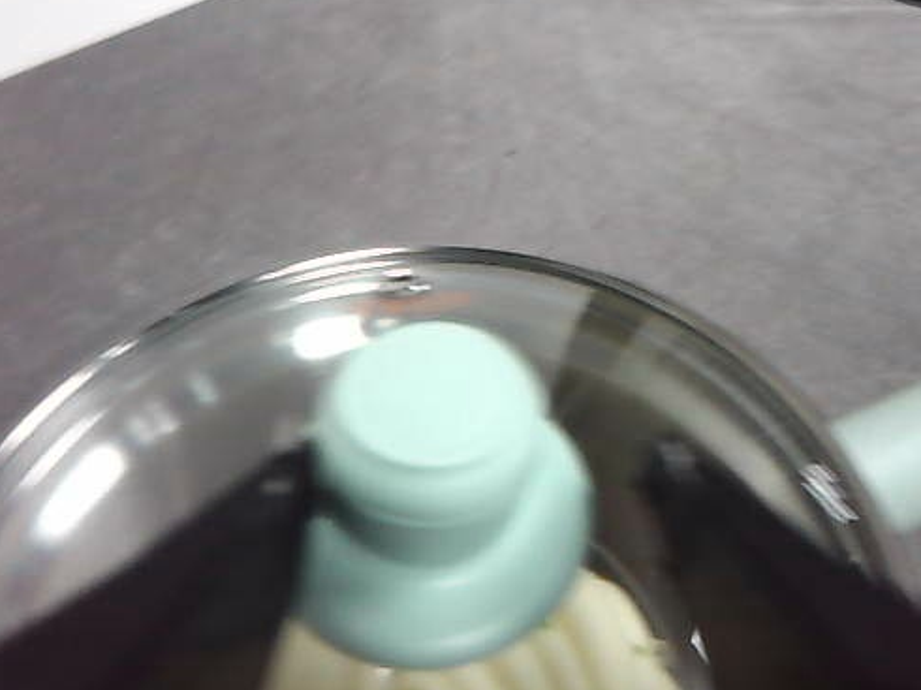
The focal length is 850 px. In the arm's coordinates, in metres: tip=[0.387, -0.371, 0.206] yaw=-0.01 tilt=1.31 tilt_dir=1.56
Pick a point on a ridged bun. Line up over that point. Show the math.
Ridged bun: pixel (489, 679)
Going straight down, the gripper lands at: (490, 465)
Error right in the picture ≈ -0.001 m
Error up in the picture ≈ -0.006 m
Picture right, in the arm's axes = (cos(yaw), sin(yaw)) = (cos(-0.01), sin(-0.01)) = (1.000, -0.010)
Picture up, in the arm's axes = (-sin(yaw), cos(yaw)) = (0.010, 1.000)
Move = error right * picture right + error up * picture up = -0.001 * (1.000, -0.010) + (-0.006) * (0.010, 1.000) = (-0.001, -0.006) m
Goal = tip + move = (0.387, -0.371) + (-0.001, -0.006) = (0.386, -0.377) m
Length of the move = sqrt((-0.001)^2 + (-0.006)^2) = 0.006 m
Lined up already (within 0.02 m)? 0.006 < 0.02, so yes
